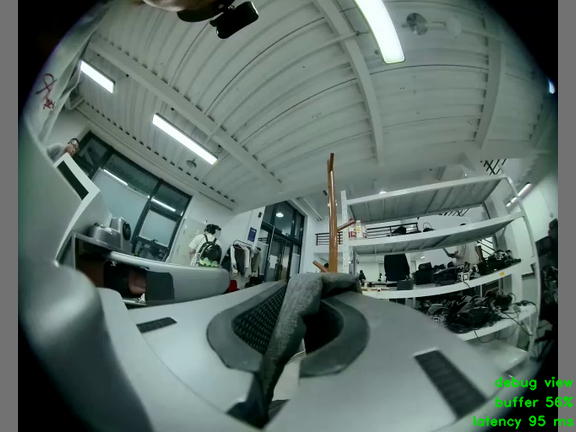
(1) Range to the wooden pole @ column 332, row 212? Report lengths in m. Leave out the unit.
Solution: 0.52
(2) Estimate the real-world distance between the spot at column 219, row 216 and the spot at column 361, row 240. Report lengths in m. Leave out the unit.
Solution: 3.43
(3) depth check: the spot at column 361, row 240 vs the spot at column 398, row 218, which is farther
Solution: spot at column 398, row 218
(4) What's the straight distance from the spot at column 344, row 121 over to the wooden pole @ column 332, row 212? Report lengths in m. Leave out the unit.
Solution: 1.58
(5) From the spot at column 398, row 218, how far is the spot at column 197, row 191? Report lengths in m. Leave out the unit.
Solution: 4.14
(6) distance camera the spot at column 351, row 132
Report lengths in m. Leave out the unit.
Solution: 1.48
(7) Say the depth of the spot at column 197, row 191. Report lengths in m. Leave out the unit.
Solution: 2.89
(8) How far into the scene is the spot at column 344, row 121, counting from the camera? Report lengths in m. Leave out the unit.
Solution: 1.36
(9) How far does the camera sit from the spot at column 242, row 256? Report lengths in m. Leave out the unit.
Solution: 3.42
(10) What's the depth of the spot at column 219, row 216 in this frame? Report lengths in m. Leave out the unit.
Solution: 3.26
